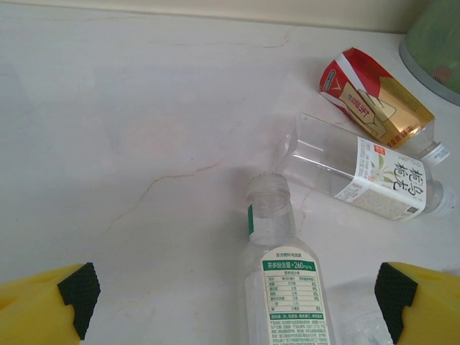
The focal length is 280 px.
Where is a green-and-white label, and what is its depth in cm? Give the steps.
Pixel: (296, 315)
Opposite edges: (265, 300), (321, 294)
Span in pixels = √((321 − 265)² + (300 − 294)²) = 56 px
Actual span ≈ 3.9 cm
Distance = focal length × actual span ÷ span in pixels = 280 × 3.9 ÷ 56 = 19.5 cm
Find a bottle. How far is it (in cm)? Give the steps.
Pixel: (323, 157)
Opposite edges: (355, 206), (379, 144)
Span in pixels = √((379 − 355)² + (206 − 144)²) = 66 px
Actual span ≈ 7.2 cm
Distance = focal length × actual span ÷ span in pixels = 280 × 7.2 ÷ 66 = 30.5 cm
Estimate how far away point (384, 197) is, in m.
0.284
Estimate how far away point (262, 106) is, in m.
0.373
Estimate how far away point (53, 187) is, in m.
0.256
